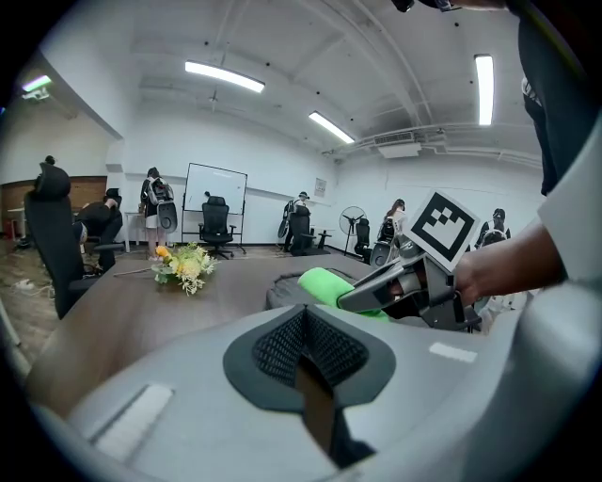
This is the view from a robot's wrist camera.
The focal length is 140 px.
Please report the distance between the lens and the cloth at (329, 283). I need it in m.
0.20m
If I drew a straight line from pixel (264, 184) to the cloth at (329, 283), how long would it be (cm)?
343cm
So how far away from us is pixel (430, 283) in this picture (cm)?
11cm
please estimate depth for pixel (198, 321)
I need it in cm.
22cm
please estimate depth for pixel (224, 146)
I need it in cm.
250cm
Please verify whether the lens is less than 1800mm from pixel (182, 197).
no
